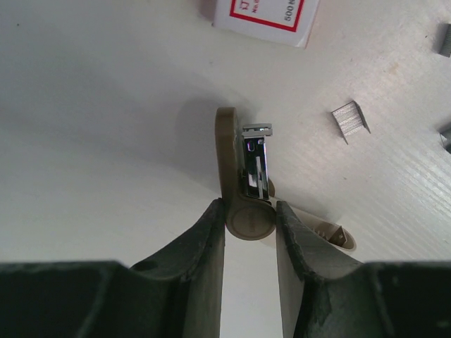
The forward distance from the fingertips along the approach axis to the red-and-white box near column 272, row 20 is 4 centimeters.
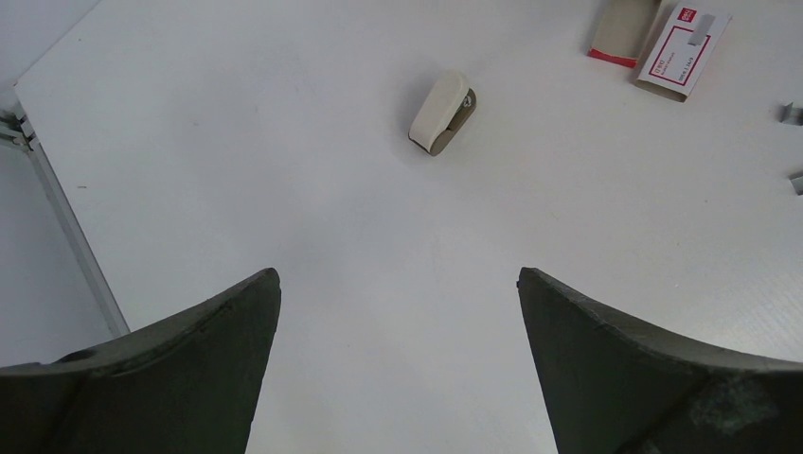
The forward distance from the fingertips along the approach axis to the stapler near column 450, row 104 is 19 centimeters.
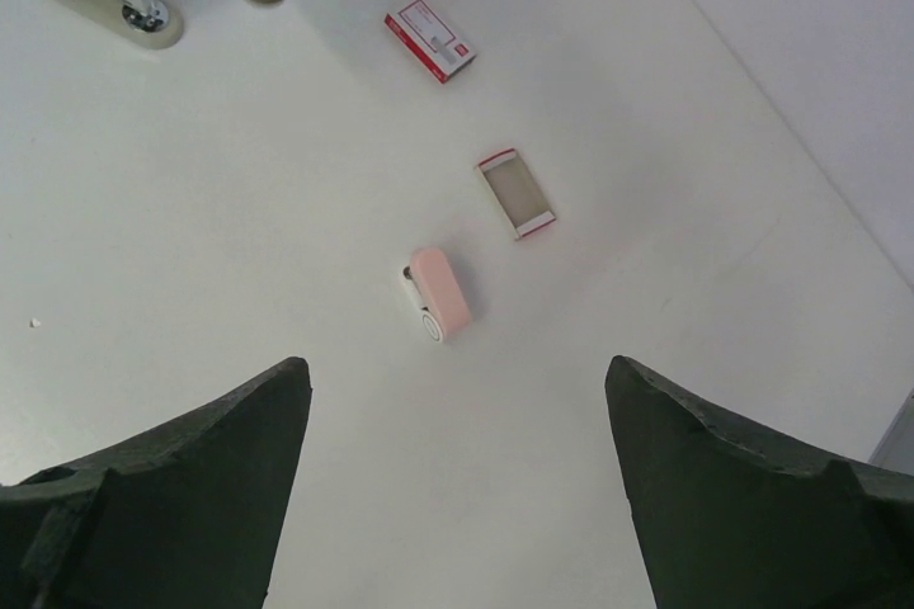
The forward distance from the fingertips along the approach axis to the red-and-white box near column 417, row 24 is 36 centimeters.
